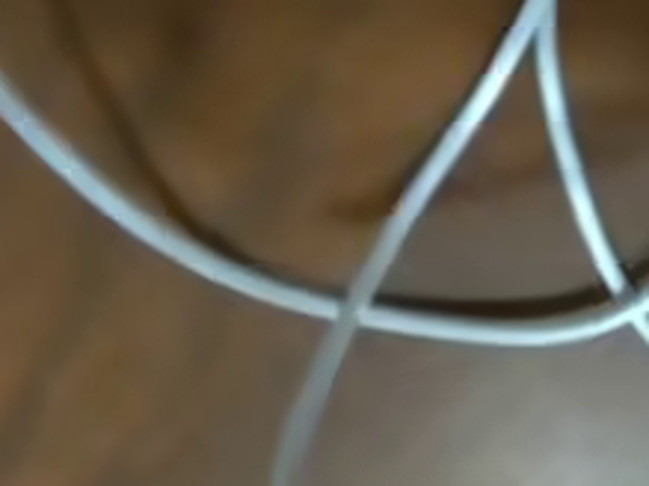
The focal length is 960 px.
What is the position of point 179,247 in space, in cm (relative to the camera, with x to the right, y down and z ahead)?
(-2.2, 0.1, 15.7)

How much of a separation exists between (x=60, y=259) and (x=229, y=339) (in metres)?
0.031

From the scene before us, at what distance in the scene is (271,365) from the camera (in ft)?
0.528

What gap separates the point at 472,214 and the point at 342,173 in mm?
21

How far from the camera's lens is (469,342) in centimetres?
14.9

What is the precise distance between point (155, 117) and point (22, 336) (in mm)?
47

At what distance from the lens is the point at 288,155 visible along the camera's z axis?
14.9 centimetres

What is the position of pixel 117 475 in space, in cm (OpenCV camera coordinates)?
(-3.6, 4.1, 17.6)

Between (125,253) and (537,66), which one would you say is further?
(125,253)

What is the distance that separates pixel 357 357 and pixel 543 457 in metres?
0.034

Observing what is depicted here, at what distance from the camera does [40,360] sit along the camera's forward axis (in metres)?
0.174

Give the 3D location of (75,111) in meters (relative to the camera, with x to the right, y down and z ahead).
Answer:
(-0.037, -0.020, 0.158)

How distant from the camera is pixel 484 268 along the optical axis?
0.145m

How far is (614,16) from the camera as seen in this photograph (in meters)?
0.129

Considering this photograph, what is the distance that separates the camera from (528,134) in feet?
0.448

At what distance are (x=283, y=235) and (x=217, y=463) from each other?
0.145 ft

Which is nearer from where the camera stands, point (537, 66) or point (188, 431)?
point (537, 66)

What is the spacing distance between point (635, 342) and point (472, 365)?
2.6 centimetres

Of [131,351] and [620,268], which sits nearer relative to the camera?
[620,268]

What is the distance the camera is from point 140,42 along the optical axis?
0.498 ft

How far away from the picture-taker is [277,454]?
0.543 feet
